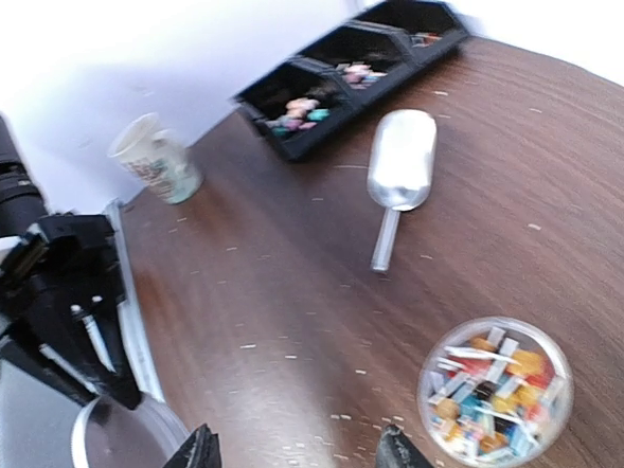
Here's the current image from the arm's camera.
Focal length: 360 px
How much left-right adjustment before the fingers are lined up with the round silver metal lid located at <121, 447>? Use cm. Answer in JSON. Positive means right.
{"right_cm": -9}
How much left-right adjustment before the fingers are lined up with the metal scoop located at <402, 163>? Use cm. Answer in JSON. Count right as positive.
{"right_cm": 11}
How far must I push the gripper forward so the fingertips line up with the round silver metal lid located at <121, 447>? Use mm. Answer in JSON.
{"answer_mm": 40}
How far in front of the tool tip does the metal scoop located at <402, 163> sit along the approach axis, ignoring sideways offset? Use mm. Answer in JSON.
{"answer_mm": 288}
